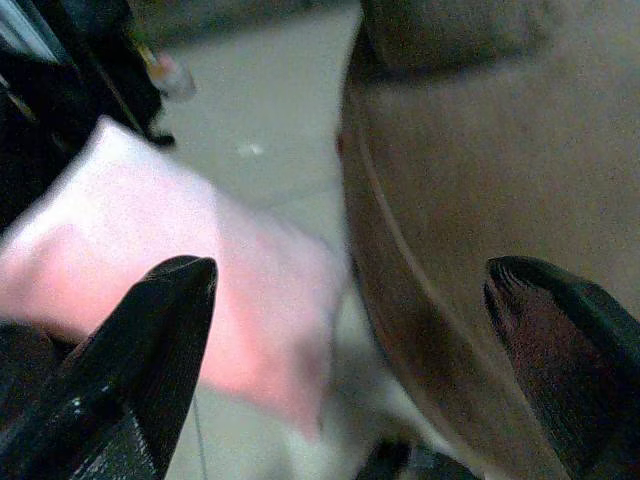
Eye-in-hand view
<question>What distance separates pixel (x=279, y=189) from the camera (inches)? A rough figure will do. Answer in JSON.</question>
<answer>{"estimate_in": 27}</answer>
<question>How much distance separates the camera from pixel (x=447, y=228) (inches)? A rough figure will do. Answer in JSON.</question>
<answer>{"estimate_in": 9}</answer>
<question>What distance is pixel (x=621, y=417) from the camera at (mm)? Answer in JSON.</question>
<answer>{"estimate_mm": 62}</answer>
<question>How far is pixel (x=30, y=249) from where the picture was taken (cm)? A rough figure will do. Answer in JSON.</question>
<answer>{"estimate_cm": 38}</answer>
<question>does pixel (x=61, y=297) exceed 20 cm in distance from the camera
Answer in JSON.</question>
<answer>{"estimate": true}</answer>
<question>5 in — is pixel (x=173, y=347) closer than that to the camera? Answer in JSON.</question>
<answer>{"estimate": true}</answer>
